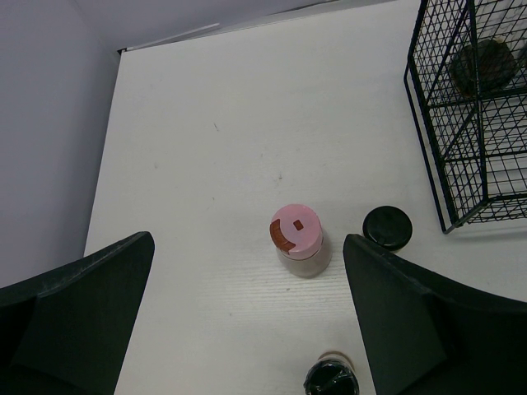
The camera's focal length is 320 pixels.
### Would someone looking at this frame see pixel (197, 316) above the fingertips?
No.

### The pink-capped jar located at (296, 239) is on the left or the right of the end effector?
Going by the photo, right.

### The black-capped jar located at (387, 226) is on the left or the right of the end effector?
Going by the photo, right.

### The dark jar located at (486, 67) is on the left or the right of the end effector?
Going by the photo, right.

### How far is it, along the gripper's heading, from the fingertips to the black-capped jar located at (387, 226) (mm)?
Approx. 78 mm.

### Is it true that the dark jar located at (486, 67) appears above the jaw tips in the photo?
Yes.

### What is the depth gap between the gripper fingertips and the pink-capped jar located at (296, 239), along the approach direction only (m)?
0.076 m more.

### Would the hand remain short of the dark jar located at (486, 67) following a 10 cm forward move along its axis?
Yes

